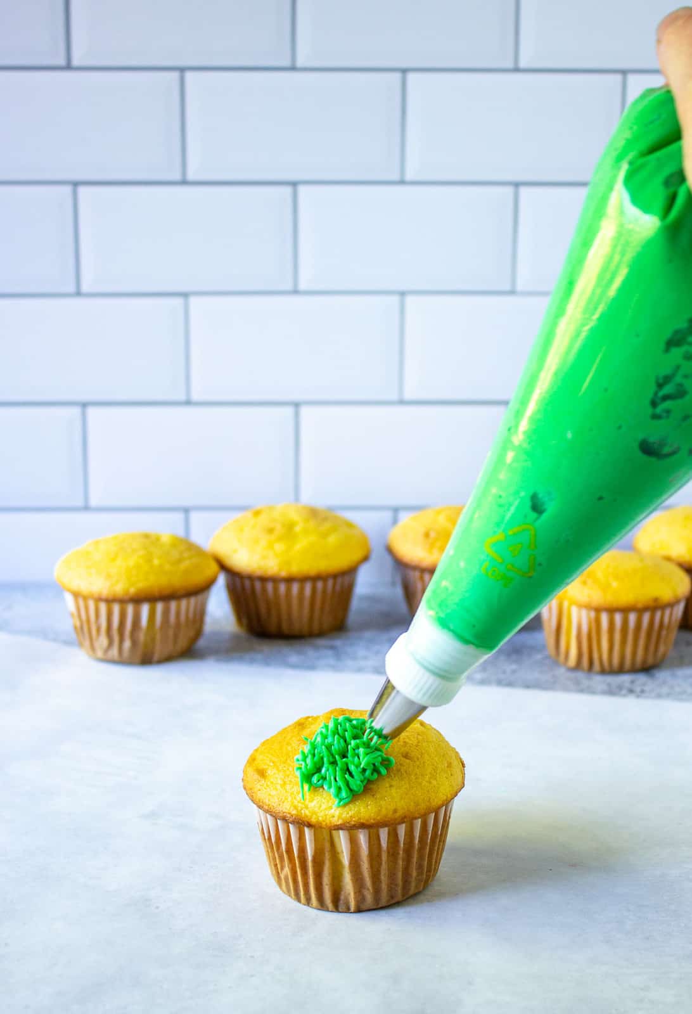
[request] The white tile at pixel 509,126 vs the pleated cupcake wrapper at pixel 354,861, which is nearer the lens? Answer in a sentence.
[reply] Depth-wise, of the white tile at pixel 509,126 and the pleated cupcake wrapper at pixel 354,861, the nearer is the pleated cupcake wrapper.
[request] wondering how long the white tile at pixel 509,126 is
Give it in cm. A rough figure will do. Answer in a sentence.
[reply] Taking its longest dimension, the white tile at pixel 509,126 measures about 13 cm.
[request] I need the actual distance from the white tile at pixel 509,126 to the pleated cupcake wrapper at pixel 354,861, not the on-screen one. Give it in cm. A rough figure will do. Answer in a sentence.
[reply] The actual distance between the white tile at pixel 509,126 and the pleated cupcake wrapper at pixel 354,861 is close to 48 cm.
